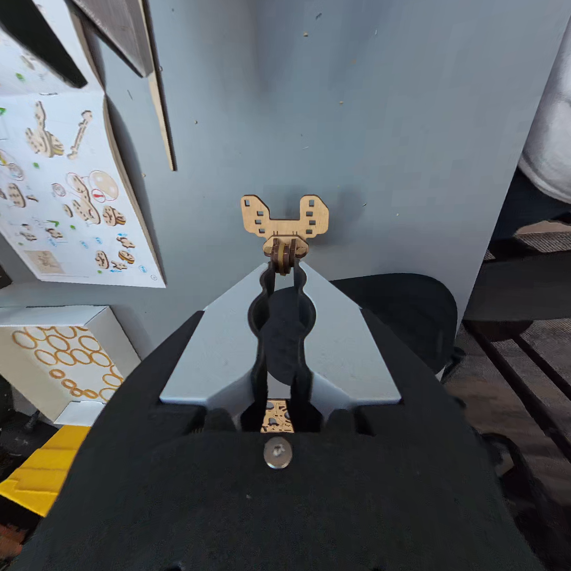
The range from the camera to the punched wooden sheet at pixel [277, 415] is three hundred twenty-eight millimetres.
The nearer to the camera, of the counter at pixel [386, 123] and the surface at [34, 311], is the counter at pixel [386, 123].
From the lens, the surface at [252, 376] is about seventy-one millimetres away.
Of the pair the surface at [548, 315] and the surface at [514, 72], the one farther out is the surface at [548, 315].
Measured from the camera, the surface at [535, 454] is one thousand four hundred eighty-nine millimetres away.
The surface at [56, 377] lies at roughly three hundred forty-five millimetres from the camera.
